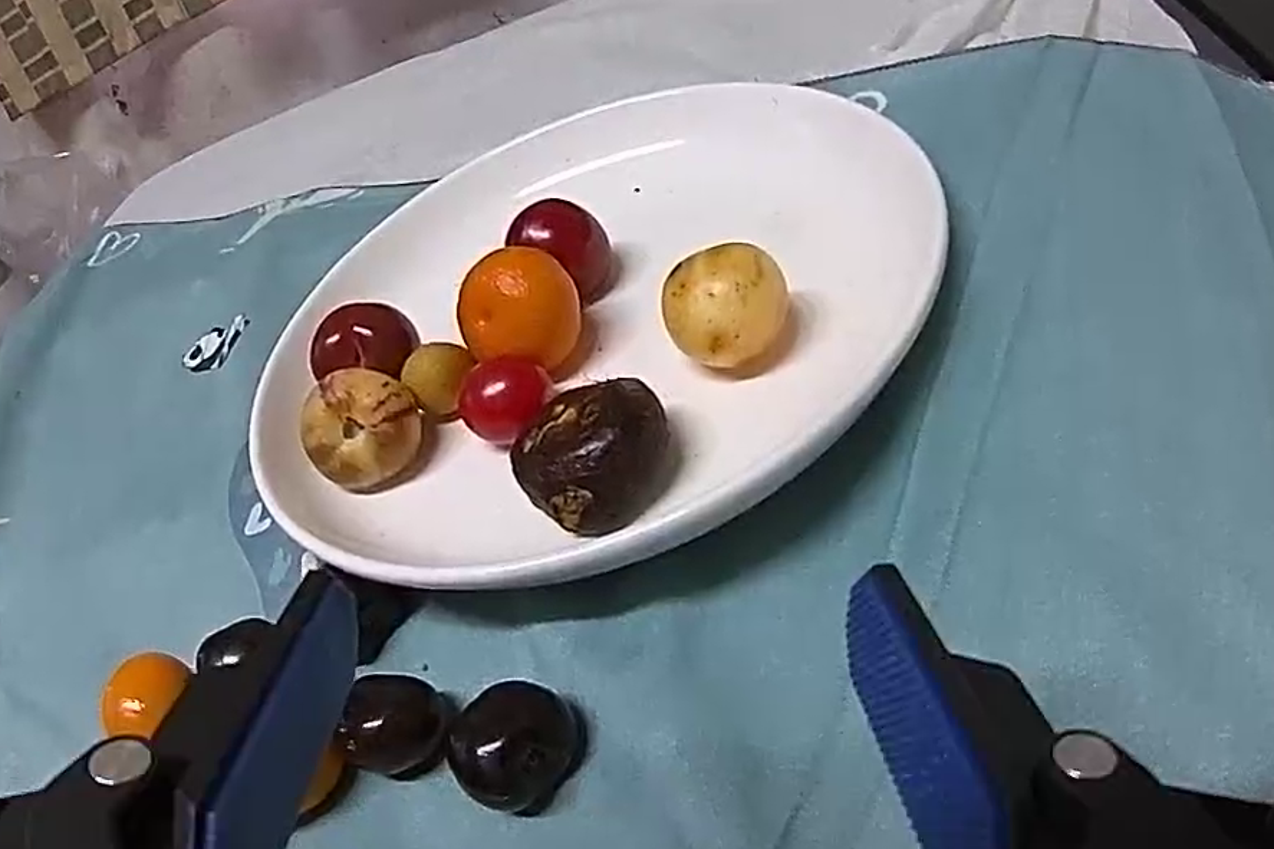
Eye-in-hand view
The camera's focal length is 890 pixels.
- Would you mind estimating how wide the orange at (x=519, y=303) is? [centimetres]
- approximately 4.4 centimetres
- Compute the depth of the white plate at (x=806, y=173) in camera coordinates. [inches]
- approximately 13.1 inches
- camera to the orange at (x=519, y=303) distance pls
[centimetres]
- approximately 29.4 centimetres
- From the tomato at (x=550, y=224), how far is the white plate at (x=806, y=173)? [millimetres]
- approximately 101 millimetres
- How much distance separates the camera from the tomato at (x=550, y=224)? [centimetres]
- approximately 32.5 centimetres
